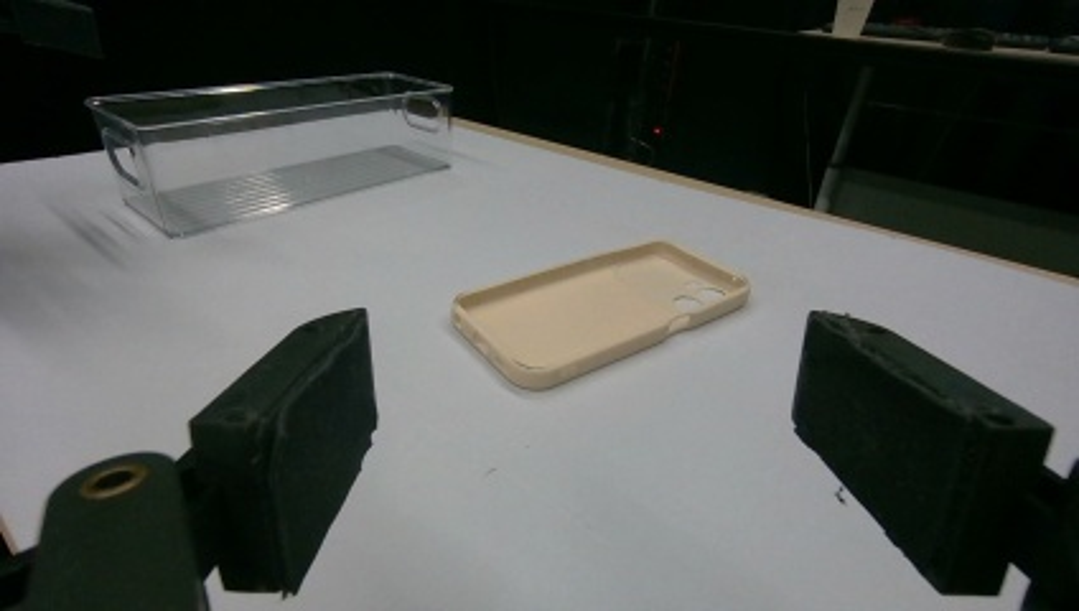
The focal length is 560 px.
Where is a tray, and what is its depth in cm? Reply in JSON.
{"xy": [227, 154], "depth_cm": 37.1}
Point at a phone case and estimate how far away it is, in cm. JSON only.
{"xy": [553, 324], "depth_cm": 29.8}
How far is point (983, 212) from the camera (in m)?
1.406
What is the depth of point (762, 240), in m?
0.415
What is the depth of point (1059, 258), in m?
1.349
